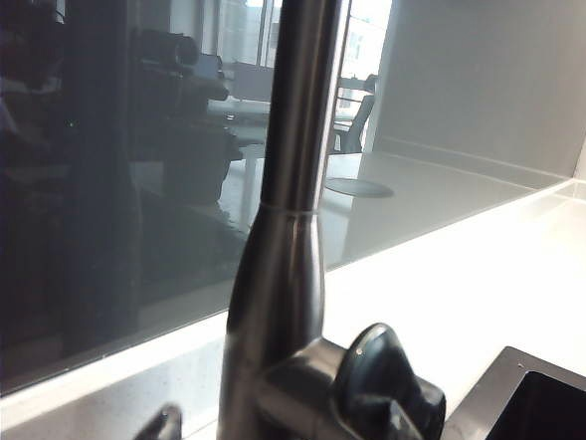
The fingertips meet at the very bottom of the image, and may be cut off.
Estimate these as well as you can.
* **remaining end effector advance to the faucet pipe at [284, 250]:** 8 cm
